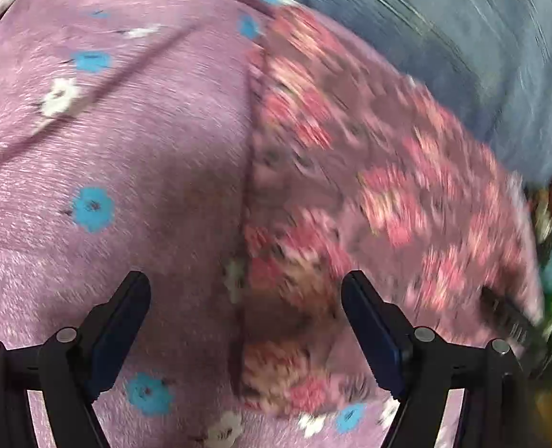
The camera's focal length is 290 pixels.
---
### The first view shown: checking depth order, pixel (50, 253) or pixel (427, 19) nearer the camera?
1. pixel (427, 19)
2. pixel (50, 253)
2

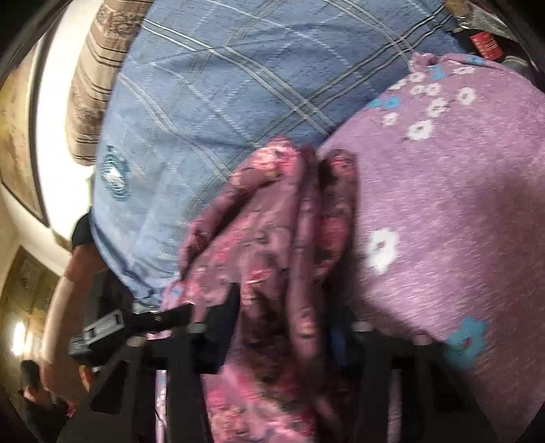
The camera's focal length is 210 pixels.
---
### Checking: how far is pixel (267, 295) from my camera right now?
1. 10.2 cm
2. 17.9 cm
1

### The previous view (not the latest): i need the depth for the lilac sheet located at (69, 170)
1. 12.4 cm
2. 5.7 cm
1

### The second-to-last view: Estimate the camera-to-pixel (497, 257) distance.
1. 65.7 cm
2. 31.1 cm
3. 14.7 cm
2

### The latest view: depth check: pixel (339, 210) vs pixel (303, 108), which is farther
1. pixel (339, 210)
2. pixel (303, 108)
2

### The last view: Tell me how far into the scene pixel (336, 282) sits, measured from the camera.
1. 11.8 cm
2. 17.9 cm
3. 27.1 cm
1

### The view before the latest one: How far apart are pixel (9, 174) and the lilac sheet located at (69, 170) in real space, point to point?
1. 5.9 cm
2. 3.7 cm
2

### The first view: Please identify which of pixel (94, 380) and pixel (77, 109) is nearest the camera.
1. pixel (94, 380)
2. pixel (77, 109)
1

